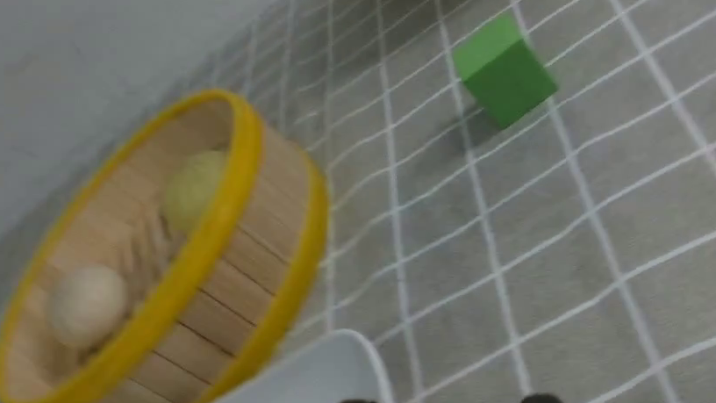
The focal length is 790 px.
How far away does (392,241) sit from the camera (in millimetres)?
407

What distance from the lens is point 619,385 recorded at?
0.257 m

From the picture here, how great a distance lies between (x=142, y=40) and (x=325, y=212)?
48.7cm

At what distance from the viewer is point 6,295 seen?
33.78 inches

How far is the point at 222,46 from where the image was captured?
0.856 m

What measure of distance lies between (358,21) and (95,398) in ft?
1.182

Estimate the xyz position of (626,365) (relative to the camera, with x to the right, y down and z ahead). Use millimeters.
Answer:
(90, 55, 260)

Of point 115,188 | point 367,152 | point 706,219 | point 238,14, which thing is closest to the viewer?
point 706,219

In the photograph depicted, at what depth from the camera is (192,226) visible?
462mm

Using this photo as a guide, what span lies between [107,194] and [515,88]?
0.331m

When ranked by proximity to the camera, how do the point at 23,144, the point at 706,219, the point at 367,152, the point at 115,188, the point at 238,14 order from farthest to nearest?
the point at 23,144 > the point at 238,14 > the point at 115,188 > the point at 367,152 > the point at 706,219

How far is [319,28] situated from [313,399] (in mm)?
411

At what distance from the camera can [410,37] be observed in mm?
553

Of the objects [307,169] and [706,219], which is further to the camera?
[307,169]

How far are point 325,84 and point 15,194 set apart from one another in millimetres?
565

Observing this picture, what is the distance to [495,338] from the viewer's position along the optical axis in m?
0.312

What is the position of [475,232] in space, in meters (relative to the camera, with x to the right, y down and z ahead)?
(0.054, 0.014, 0.364)

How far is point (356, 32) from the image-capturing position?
627mm

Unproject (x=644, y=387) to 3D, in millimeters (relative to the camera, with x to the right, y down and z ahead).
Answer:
(93, 60, 250)

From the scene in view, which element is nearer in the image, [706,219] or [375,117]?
[706,219]

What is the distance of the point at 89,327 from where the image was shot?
485mm

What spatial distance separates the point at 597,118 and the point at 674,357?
139 mm

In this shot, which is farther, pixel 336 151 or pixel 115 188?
pixel 115 188
